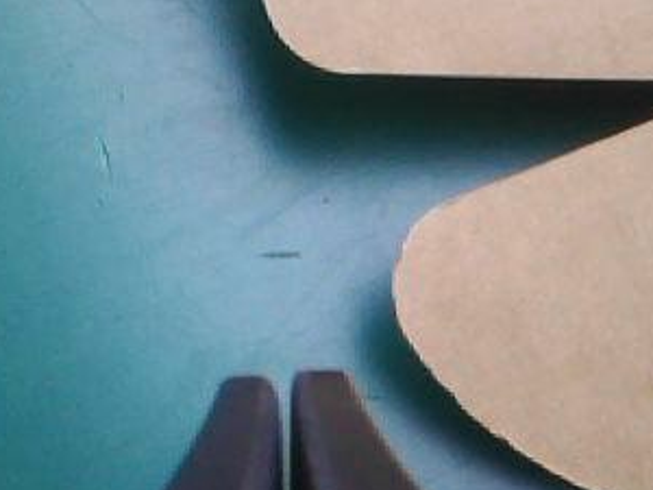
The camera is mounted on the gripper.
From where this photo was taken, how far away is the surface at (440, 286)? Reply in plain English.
Relative to the camera, the surface at (440, 286) sits at a depth of 23.8 centimetres.
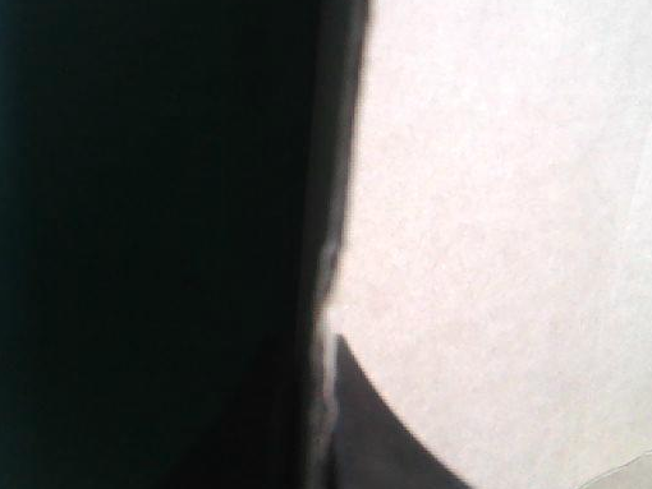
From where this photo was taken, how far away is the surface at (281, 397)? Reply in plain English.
Relative to the camera, the surface at (281, 397) sits at a depth of 9.4 centimetres.
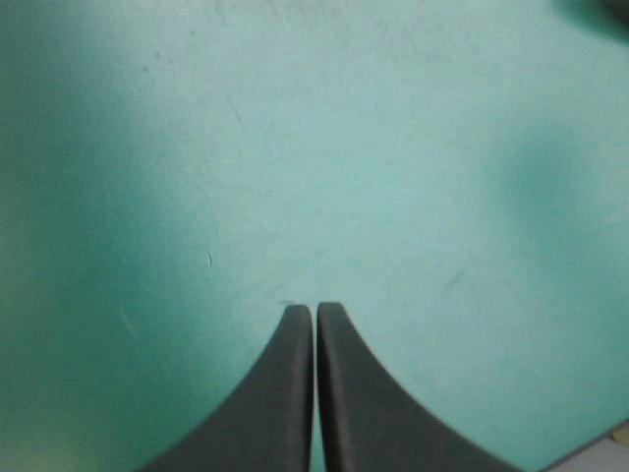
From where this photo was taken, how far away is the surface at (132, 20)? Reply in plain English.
Relative to the camera, the surface at (132, 20) sits at a depth of 34.8 centimetres.
